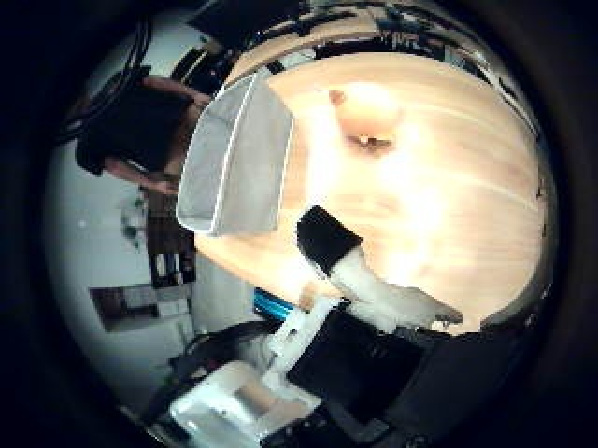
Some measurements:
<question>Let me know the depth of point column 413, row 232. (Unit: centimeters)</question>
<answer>19.8 cm</answer>
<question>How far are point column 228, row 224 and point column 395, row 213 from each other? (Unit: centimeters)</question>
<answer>28.4 cm</answer>
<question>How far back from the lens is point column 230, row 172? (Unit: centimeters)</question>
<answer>20.2 cm</answer>
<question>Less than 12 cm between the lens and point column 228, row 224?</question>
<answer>no</answer>
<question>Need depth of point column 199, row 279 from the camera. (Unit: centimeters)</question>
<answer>211.5 cm</answer>
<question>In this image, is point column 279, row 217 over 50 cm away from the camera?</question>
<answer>no</answer>
